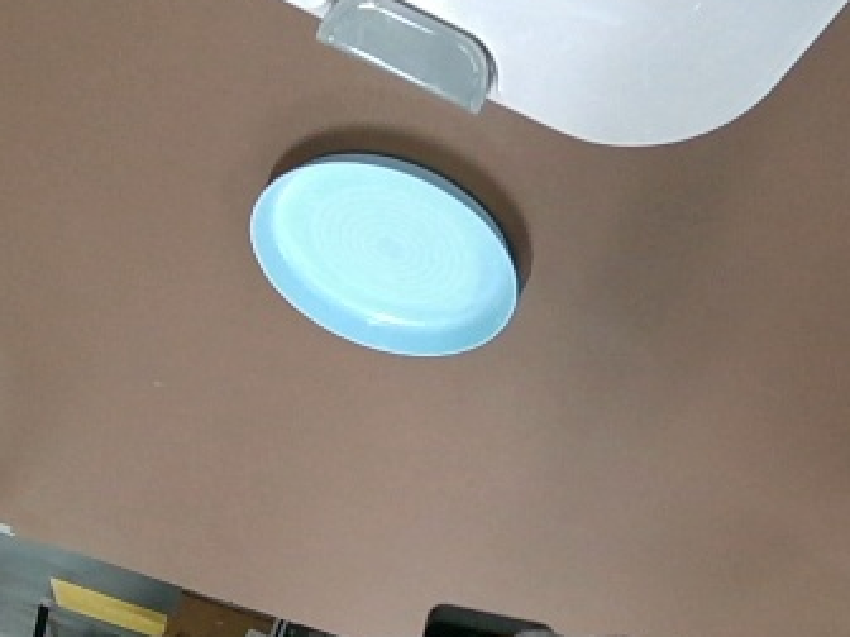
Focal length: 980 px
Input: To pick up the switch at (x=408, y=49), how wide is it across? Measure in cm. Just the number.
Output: 2.4
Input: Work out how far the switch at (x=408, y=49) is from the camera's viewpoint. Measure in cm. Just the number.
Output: 35.6
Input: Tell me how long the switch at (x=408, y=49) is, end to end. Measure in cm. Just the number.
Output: 6.5
